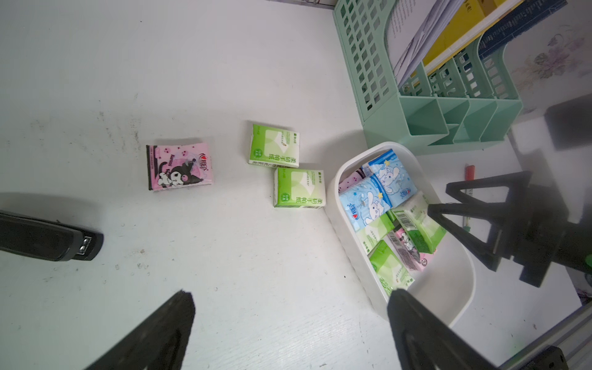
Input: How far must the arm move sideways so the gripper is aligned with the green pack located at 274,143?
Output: Should be 2.6 centimetres to the left.
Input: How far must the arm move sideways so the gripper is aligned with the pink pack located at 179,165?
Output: Should be 14.1 centimetres to the left.
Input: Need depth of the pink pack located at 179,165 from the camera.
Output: Roughly 26.1 centimetres.
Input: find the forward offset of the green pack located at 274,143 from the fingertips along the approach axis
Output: 23.5 centimetres.
